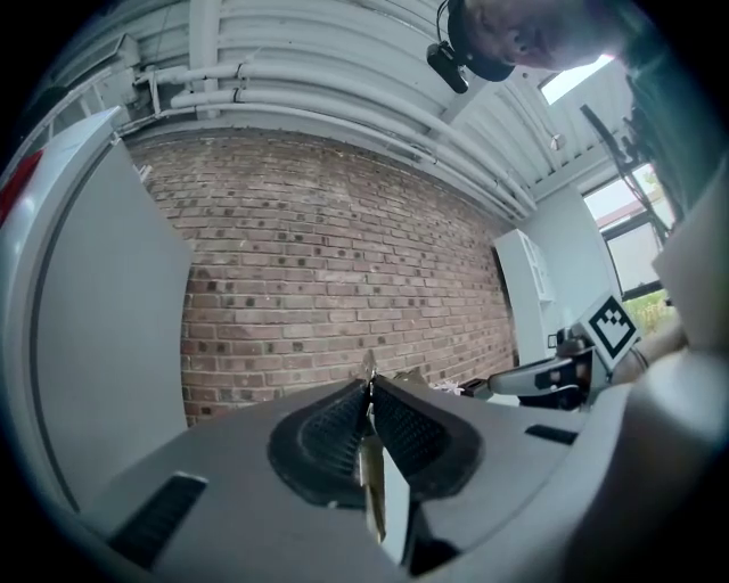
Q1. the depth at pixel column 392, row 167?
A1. About 1.173 m.

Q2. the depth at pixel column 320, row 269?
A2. About 0.739 m.

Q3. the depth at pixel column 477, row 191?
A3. About 1.630 m.

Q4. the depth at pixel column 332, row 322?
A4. About 0.698 m.

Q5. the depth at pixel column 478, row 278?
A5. About 1.216 m.

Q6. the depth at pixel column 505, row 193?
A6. About 1.468 m.

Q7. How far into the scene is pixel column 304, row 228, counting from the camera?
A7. About 0.757 m.

